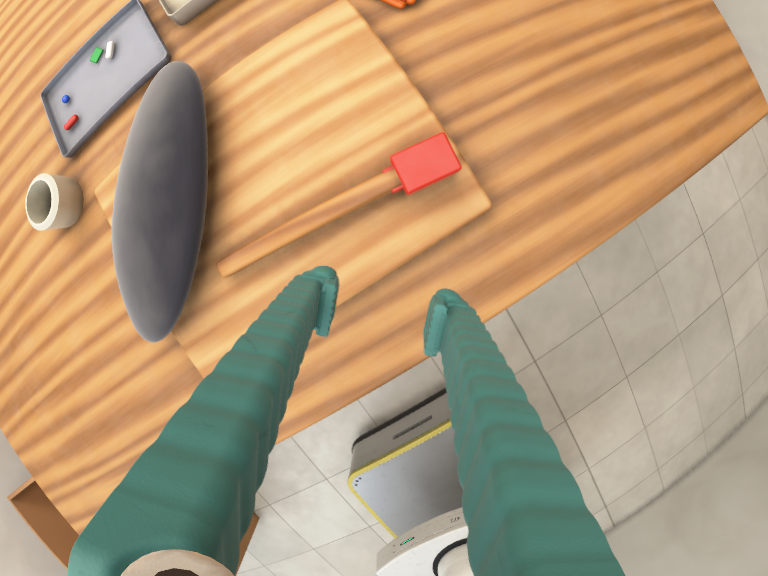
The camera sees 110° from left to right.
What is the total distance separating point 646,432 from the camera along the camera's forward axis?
1.38m

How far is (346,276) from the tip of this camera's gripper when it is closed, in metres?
0.24

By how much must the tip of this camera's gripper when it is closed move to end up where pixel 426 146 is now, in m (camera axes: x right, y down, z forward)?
(0.053, -0.186, 0.153)

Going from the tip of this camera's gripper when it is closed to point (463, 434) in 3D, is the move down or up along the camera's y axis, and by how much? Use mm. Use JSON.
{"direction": "down", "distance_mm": 39}

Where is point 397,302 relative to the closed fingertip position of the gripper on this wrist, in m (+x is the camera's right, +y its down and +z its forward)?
(0.021, 0.004, 0.259)

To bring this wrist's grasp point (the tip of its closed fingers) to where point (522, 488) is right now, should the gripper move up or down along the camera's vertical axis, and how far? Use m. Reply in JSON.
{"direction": "down", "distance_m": 0.031}

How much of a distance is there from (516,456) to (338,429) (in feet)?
4.50

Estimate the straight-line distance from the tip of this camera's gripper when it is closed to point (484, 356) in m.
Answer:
0.13

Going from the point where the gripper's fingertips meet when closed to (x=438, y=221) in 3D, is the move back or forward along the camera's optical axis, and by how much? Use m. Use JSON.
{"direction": "forward", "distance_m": 0.217}

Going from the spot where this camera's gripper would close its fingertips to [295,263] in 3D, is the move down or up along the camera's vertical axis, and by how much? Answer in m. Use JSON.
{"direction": "up", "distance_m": 0.050}

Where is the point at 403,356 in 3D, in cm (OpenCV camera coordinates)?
(2.8, 10.0, 57.5)

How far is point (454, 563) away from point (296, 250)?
0.79m

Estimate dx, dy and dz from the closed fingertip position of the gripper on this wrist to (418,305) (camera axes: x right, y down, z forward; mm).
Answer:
(51, 8, 260)

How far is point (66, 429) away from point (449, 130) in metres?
0.92

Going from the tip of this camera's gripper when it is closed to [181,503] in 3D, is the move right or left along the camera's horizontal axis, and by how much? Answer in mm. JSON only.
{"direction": "left", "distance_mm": 34}

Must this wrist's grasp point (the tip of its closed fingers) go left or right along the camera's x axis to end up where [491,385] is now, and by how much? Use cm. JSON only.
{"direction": "right", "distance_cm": 4.2}

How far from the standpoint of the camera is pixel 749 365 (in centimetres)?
133.4

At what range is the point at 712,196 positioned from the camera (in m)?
1.22

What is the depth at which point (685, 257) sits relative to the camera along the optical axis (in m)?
1.26

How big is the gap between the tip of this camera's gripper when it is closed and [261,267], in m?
0.29
